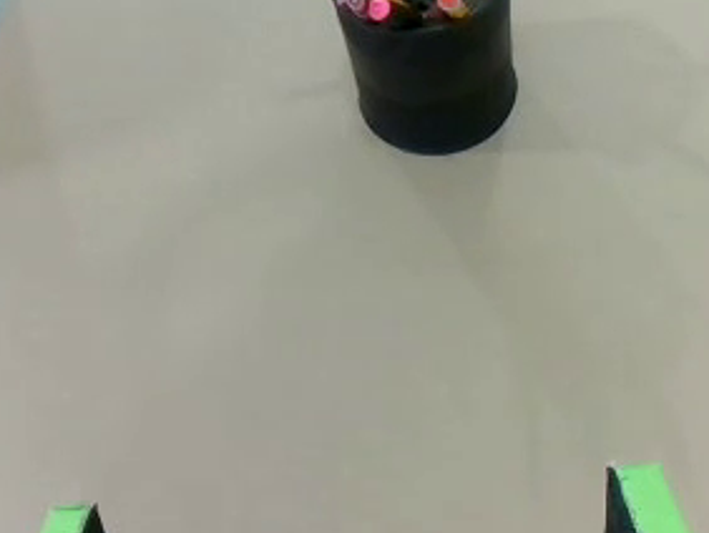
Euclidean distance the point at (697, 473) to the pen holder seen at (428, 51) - 21.5 cm.
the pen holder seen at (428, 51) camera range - 37.5 cm.
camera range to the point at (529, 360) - 40.2 cm.
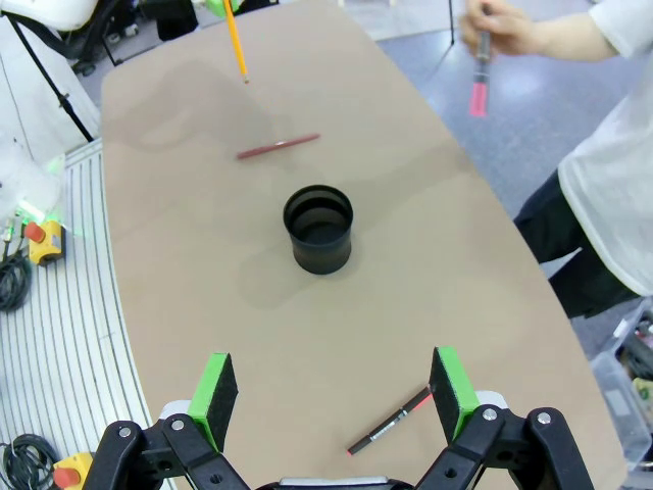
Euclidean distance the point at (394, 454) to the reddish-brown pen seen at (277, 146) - 49.5 cm.
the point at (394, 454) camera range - 41.2 cm.
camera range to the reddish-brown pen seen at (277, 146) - 59.4 cm.
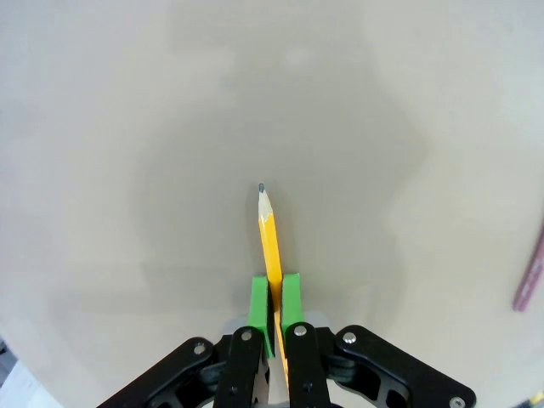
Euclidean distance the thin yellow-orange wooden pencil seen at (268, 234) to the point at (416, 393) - 9.2 cm.
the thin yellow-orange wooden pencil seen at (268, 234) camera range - 14.0 cm.
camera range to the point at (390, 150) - 13.1 cm.
